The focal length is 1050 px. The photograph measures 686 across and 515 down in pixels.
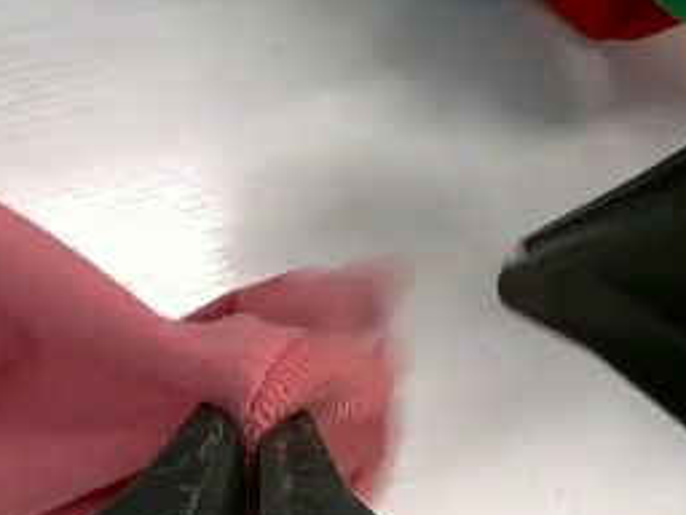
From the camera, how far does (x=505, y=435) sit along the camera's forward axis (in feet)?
1.41

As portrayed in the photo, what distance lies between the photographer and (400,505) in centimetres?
40.1

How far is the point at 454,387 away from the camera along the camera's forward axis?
429 mm

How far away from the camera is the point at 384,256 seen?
17.38 inches

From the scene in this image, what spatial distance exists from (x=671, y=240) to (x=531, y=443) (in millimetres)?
223

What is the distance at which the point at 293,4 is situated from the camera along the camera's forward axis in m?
0.47

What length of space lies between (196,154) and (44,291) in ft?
0.87

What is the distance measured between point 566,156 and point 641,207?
270 millimetres

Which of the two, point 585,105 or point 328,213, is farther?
point 585,105

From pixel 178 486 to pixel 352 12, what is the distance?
1.323 ft

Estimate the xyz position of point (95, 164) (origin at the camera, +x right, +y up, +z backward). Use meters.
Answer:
(-0.097, 0.036, -0.408)

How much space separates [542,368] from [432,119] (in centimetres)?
12.2

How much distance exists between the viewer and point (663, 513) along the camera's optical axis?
0.44 meters

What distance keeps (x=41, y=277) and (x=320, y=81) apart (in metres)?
0.31

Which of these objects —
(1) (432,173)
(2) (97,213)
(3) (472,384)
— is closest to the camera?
(2) (97,213)

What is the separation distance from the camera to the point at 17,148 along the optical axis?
0.40 meters

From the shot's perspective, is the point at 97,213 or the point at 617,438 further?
the point at 617,438

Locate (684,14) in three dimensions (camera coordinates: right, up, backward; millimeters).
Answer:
(107, 76, -337)

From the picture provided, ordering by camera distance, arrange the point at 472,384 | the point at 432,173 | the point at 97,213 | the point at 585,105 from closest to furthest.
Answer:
the point at 97,213 → the point at 472,384 → the point at 432,173 → the point at 585,105

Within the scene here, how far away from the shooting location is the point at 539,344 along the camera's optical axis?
1.487 ft

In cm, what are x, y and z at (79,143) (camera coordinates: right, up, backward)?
(-10.4, 4.4, -41.0)

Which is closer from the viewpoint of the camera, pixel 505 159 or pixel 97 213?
pixel 97 213

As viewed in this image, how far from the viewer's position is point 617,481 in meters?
0.44
